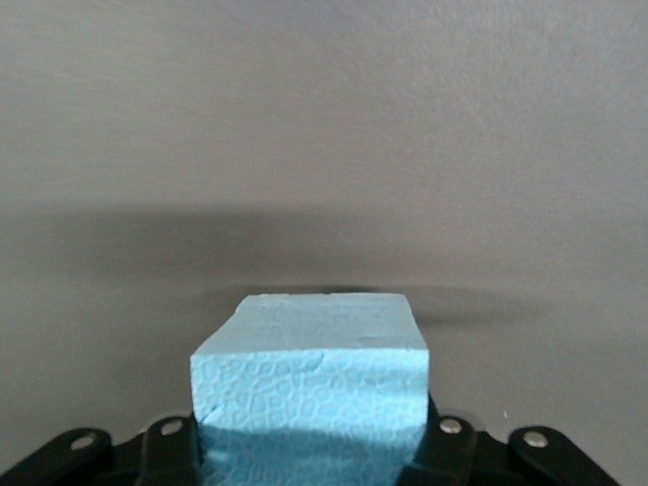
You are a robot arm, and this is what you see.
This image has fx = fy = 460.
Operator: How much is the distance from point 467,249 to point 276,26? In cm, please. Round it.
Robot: Looks like 13 cm.
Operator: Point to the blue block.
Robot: 309,388
